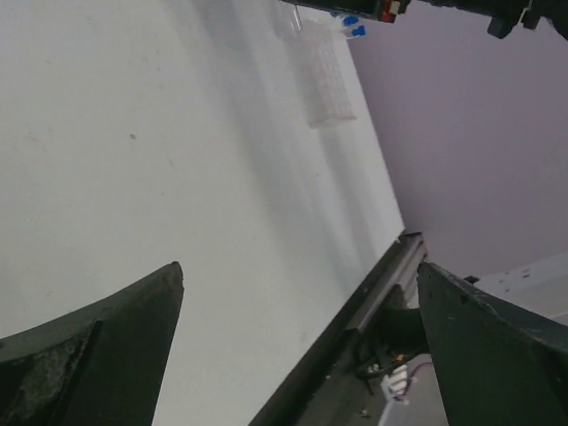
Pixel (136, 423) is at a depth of 10.8 cm.
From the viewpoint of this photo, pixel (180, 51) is 36.5 cm away.
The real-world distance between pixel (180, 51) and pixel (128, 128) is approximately 10.7 cm.
